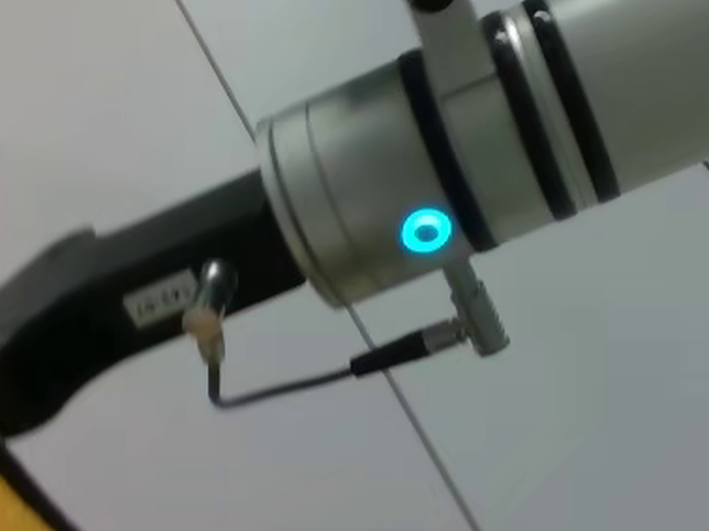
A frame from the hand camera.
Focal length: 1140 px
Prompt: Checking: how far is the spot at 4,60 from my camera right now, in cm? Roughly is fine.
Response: 70

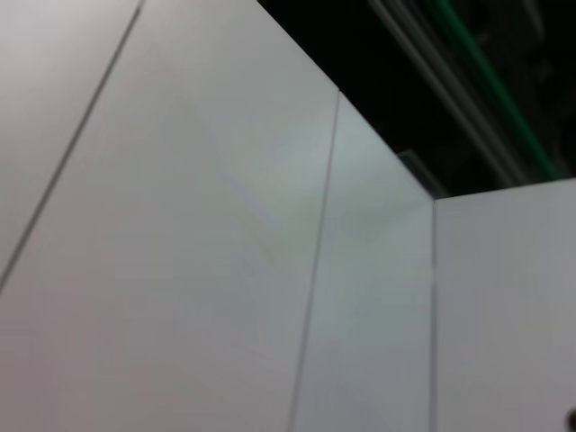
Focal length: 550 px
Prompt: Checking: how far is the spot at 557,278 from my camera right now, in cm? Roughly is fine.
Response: 107

